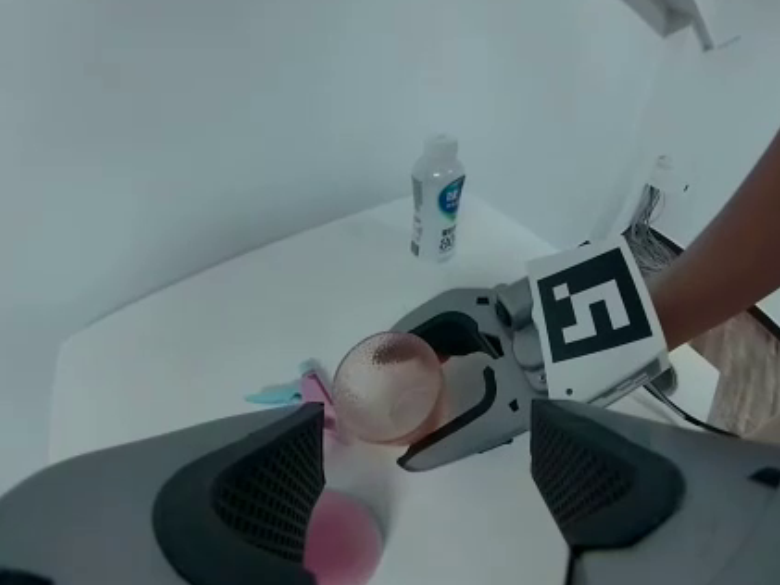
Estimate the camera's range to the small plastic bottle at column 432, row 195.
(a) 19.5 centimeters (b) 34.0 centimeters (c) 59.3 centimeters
b
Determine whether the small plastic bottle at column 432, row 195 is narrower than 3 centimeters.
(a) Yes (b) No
b
